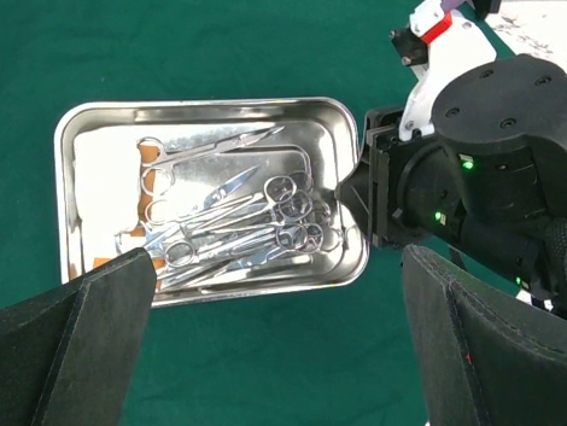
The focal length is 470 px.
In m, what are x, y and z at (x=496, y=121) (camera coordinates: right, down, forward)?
(0.087, -0.038, 0.190)

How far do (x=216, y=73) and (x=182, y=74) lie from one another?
1.18 inches

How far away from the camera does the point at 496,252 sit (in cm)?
24.2

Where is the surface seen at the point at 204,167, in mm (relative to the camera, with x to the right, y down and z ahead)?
(-70, -41, 420)

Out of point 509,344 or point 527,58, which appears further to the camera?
point 527,58

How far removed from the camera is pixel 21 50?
394mm

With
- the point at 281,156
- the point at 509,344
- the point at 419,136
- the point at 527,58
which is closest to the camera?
the point at 509,344

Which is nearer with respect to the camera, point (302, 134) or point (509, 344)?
point (509, 344)

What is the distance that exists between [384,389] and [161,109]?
32.3 cm

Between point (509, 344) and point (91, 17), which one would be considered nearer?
point (509, 344)

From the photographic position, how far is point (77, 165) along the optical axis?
39.0cm

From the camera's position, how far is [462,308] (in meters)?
0.097

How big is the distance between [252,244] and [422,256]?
11.74 inches

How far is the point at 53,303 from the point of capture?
97 mm

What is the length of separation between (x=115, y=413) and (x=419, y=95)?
0.779 ft

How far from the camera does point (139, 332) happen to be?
0.137 m

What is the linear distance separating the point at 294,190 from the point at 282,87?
0.097 metres

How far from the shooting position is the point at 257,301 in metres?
0.420

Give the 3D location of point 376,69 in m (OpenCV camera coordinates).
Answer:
(0.092, -0.142, 0.460)

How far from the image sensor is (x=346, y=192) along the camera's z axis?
15.41 inches

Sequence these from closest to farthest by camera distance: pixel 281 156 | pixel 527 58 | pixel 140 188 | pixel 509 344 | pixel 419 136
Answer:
1. pixel 509 344
2. pixel 527 58
3. pixel 419 136
4. pixel 140 188
5. pixel 281 156

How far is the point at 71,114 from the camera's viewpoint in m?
0.385

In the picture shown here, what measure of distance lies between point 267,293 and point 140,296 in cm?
28.3
